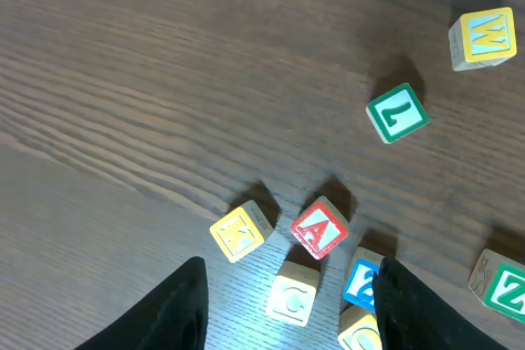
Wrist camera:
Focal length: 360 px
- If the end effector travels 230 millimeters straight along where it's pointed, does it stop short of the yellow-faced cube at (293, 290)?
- No
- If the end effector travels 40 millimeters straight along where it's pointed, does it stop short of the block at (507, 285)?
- Yes
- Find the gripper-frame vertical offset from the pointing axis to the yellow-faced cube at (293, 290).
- Down: 0.120 meters
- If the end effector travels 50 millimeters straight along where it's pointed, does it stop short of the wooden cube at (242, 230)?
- Yes
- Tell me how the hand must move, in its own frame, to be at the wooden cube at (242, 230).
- Left: 0.031 meters, down: 0.086 meters, forward: 0.129 meters
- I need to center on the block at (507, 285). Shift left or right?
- Right
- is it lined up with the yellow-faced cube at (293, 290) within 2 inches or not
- No
